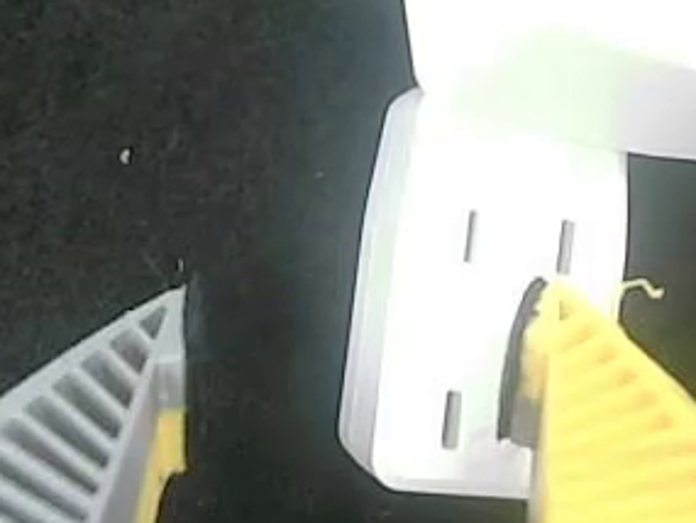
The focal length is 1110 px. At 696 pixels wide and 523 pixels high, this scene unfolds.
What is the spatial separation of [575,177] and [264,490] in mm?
58

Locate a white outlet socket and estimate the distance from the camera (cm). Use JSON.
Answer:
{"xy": [460, 206], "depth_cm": 13.3}

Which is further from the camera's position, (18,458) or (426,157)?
(426,157)

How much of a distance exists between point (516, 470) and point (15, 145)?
0.075 metres

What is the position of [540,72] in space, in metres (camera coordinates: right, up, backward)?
(0.021, 0.021, -0.121)

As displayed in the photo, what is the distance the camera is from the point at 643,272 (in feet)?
0.524

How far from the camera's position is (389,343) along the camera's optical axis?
0.133 m

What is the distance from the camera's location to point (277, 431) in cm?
15.1

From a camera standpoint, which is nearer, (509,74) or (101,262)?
(509,74)

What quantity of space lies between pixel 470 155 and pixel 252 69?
0.033 metres

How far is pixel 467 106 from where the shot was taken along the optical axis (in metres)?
0.126

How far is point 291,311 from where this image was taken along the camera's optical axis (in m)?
0.150

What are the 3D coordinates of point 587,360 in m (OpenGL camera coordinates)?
(0.025, -0.010, -0.118)

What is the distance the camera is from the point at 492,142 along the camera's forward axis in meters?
0.133

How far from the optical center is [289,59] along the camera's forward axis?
0.147 metres

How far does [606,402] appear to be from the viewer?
11.2 centimetres

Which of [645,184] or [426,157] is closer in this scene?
[426,157]

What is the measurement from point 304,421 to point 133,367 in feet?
0.139
